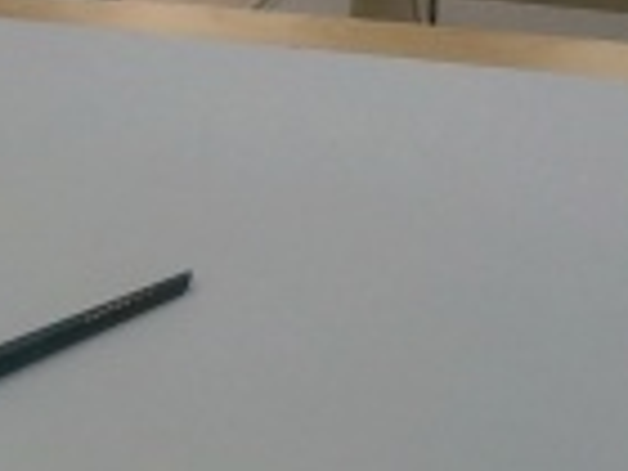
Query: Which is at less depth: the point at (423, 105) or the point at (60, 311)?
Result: the point at (60, 311)
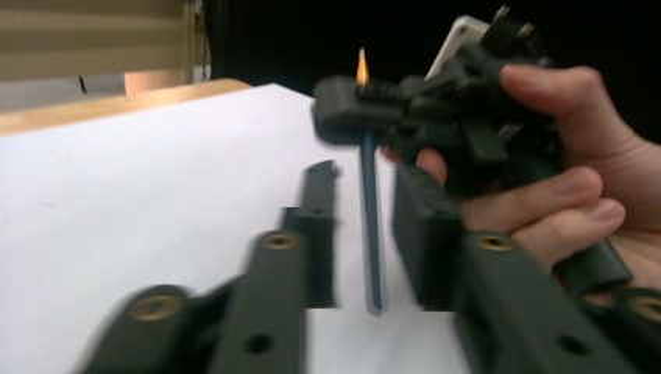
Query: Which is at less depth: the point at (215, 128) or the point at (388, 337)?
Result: the point at (388, 337)
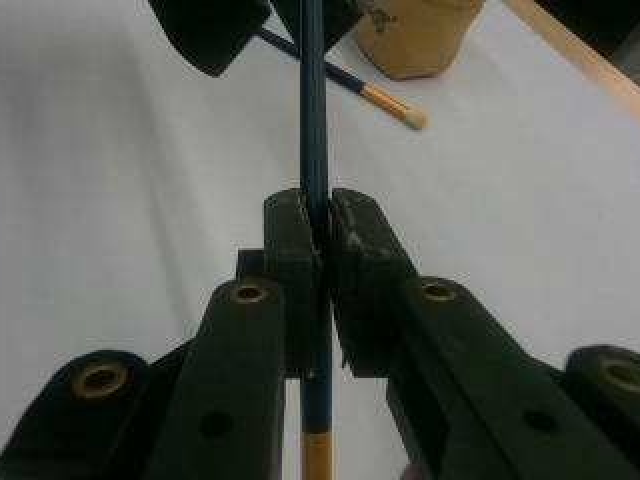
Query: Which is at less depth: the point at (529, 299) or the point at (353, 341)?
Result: the point at (353, 341)
